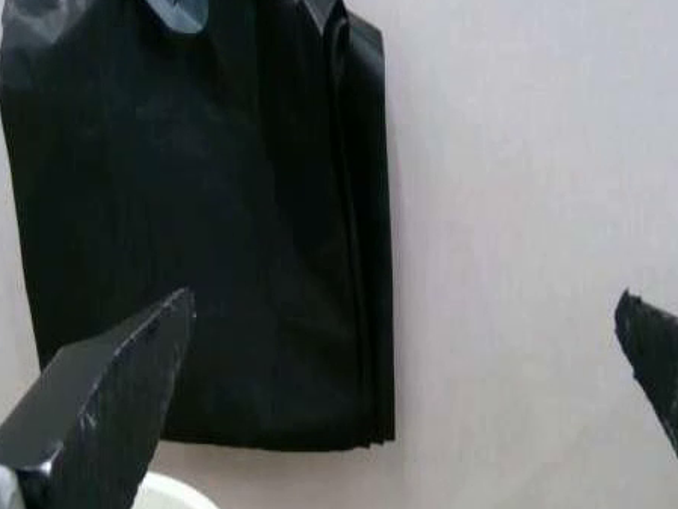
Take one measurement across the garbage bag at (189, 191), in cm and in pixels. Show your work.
Physical size: about 31.8 cm
Opposite edges: (16, 198), (387, 184)
Size in pixels = sqrt((387 - 16)^2 + (198 - 184)^2) = 371 px
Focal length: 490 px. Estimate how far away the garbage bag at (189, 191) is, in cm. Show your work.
Distance = focal length * physical size / size in pixels = 490 * 31.8 / 371 = 42.0 cm
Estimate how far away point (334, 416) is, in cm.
46.1
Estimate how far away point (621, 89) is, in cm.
41.4
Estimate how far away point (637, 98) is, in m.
0.414
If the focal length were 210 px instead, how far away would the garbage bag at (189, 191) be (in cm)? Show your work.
Distance = focal length * physical size / size in pixels = 210 * 31.8 / 371 = 18.0 cm
